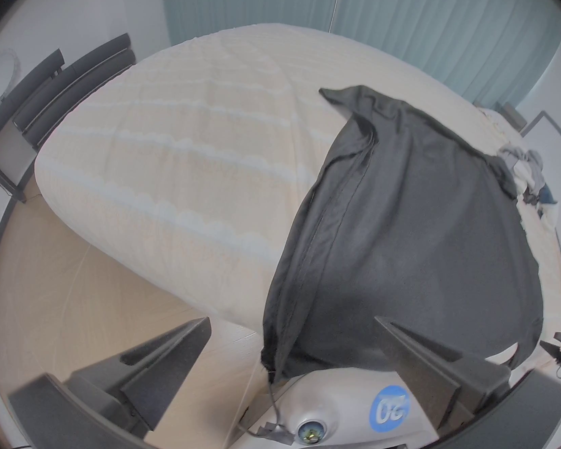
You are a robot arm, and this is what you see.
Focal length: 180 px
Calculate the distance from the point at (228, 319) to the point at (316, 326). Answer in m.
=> 0.076
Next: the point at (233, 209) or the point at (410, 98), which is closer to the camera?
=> point at (233, 209)
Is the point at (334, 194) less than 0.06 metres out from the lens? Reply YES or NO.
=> NO.
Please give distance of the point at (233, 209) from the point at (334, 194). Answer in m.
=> 0.086
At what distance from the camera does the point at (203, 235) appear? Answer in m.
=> 0.133
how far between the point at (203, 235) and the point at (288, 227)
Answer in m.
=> 0.068
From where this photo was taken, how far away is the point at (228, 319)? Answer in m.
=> 0.137
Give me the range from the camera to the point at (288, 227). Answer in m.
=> 0.140
